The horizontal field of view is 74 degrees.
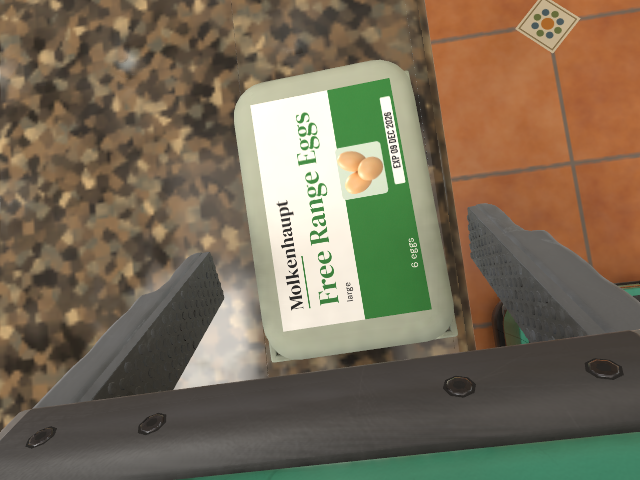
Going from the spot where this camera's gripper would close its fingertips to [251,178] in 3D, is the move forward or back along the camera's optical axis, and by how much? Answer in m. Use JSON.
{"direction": "forward", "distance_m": 0.031}

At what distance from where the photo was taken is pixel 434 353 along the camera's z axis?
0.266m

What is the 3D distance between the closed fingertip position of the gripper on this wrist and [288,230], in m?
0.037

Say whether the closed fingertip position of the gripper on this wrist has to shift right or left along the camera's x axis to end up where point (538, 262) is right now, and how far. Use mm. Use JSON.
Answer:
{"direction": "right", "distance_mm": 52}

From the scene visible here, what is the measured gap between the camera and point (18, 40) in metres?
0.316

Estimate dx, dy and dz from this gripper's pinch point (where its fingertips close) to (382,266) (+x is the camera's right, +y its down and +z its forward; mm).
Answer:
(22, 6, 19)

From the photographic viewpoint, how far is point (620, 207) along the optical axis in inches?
44.30

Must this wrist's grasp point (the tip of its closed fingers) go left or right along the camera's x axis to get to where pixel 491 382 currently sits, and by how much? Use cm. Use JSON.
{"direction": "right", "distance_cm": 1.8}

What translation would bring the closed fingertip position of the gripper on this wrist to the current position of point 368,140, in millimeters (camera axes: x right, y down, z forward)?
(16, -56, 25)

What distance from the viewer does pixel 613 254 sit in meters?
1.117

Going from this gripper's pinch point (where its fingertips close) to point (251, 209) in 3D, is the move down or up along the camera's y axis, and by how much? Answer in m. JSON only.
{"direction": "up", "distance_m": 0.022}

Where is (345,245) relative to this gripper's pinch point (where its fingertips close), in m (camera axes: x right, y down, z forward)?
(0.004, -0.004, 0.022)

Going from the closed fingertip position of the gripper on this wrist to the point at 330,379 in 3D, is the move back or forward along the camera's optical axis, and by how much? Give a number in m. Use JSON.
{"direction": "back", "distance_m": 0.113}

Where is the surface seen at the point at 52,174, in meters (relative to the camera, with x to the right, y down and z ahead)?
(-0.191, -0.047, 0.304)

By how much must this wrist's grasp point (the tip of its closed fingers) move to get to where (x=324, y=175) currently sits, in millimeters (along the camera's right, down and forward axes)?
(-6, -39, 26)

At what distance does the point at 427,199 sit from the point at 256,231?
0.086 metres

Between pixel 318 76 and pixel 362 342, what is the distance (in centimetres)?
13.5

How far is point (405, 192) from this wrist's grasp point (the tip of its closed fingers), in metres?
0.049

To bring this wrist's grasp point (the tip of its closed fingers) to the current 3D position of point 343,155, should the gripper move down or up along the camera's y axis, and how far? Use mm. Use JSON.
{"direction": "up", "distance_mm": 49}

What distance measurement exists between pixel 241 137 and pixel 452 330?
0.154 meters
